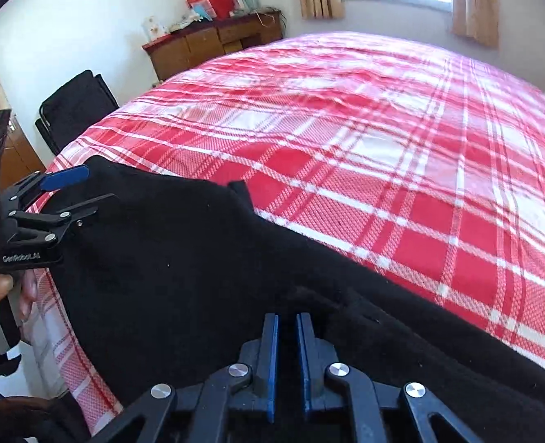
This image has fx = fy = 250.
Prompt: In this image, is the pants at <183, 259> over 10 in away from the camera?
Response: no

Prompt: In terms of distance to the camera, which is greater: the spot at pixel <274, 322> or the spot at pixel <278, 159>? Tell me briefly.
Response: Probably the spot at pixel <278, 159>.

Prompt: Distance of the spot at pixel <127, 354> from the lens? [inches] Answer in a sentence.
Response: I'd estimate 4.5 in.

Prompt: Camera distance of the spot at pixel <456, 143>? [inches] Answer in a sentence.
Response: The camera is 8.2 in from the spot at pixel <456, 143>.

